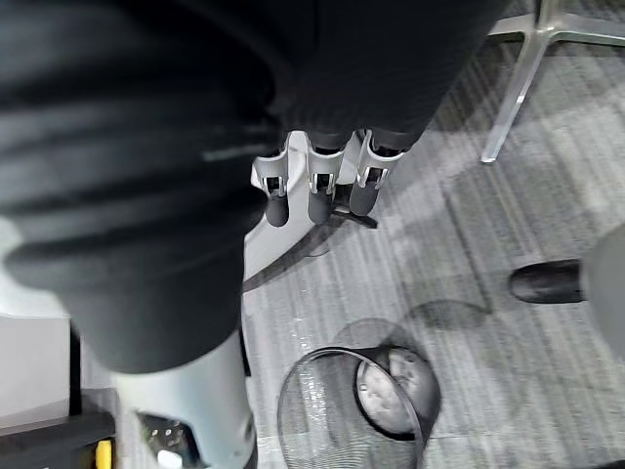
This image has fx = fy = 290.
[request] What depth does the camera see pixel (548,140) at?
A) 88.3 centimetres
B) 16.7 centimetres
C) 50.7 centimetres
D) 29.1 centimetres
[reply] C) 50.7 centimetres
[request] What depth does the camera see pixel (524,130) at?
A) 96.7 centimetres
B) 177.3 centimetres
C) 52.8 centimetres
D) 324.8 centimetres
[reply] C) 52.8 centimetres
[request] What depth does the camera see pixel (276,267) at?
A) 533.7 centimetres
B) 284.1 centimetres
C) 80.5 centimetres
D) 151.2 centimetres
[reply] C) 80.5 centimetres
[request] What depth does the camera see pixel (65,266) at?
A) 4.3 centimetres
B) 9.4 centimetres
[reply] A) 4.3 centimetres
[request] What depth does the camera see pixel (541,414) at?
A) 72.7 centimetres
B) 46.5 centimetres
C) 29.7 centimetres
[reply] B) 46.5 centimetres
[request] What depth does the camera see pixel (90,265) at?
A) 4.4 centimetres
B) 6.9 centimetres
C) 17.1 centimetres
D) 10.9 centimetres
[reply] A) 4.4 centimetres
